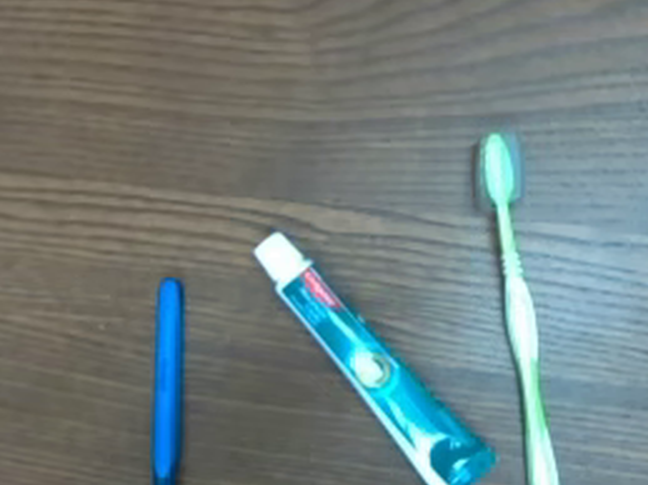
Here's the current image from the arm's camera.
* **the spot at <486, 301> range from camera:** 0.38 m
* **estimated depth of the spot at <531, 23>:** 0.40 m
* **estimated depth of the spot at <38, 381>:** 0.40 m
